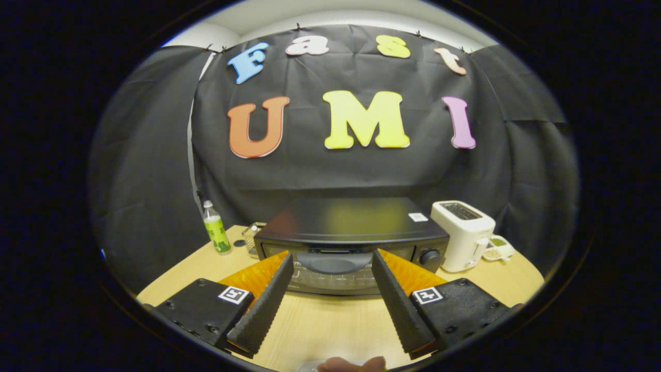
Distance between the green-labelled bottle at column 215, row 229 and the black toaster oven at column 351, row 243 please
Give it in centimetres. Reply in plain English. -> The 3D distance between the green-labelled bottle at column 215, row 229 and the black toaster oven at column 351, row 243 comes to 41.8 cm.
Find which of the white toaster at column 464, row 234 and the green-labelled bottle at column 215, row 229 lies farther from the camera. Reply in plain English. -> Of the white toaster at column 464, row 234 and the green-labelled bottle at column 215, row 229, the one sitting further away is the green-labelled bottle.
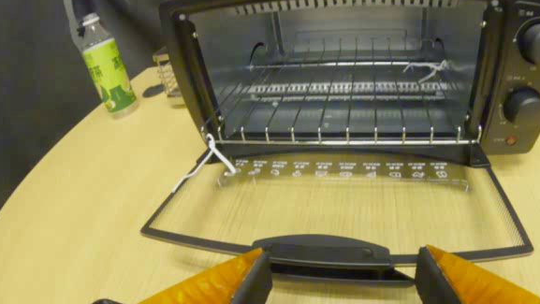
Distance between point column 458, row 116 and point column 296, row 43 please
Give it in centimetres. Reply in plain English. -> The 3D distance between point column 458, row 116 and point column 296, row 43 comes to 28.1 cm.
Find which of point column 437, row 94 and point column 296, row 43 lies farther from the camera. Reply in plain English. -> Of point column 437, row 94 and point column 296, row 43, the one sitting further away is point column 296, row 43.
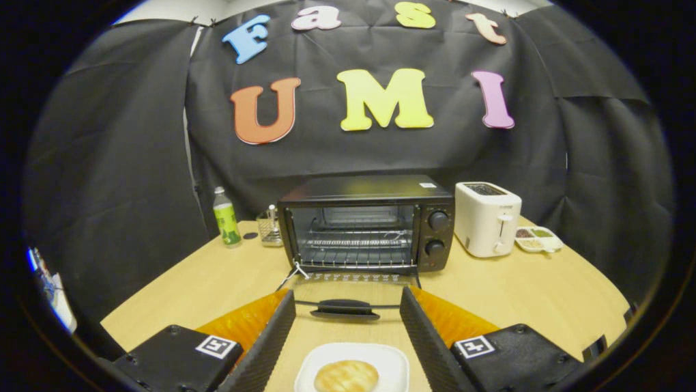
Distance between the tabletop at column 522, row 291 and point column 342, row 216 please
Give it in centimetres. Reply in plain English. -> The 3D distance between the tabletop at column 522, row 291 and point column 342, row 216 comes to 52.0 cm.
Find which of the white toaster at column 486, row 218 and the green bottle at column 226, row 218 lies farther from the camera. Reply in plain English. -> Of the white toaster at column 486, row 218 and the green bottle at column 226, row 218, the one sitting further away is the green bottle.
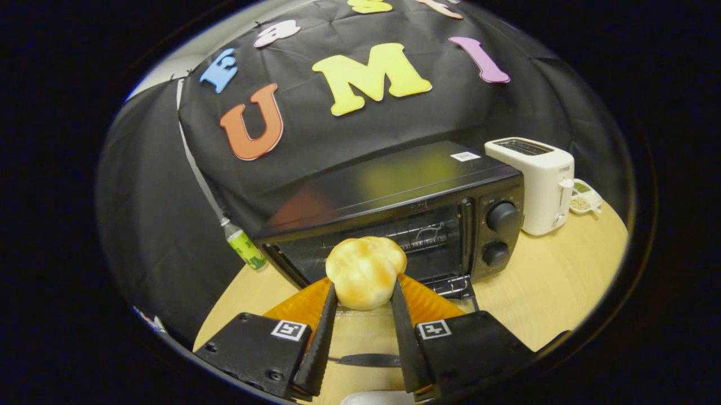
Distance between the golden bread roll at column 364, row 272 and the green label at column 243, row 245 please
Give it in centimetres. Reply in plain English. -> The 3D distance between the golden bread roll at column 364, row 272 and the green label at column 243, row 245 comes to 44.0 cm.
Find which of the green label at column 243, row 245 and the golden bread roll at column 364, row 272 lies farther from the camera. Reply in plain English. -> Of the green label at column 243, row 245 and the golden bread roll at column 364, row 272, the one sitting further away is the green label.
